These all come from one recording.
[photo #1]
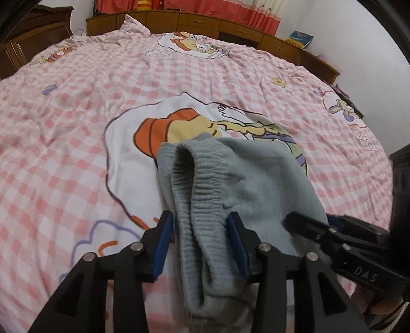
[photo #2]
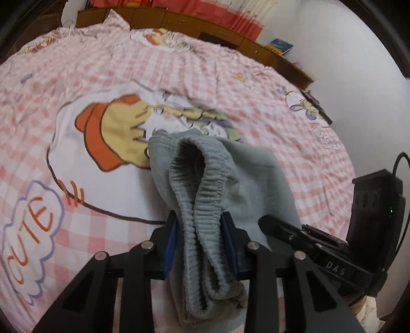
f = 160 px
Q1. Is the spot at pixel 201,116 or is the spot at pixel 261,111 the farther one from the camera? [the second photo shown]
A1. the spot at pixel 261,111

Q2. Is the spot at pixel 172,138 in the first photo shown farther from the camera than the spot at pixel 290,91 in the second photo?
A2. no

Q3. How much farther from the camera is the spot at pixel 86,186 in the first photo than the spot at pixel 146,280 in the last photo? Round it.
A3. 8 cm

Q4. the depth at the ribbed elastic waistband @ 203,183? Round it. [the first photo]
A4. ~11 cm

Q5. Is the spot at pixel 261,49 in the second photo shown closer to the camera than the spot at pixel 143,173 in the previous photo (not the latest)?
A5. no

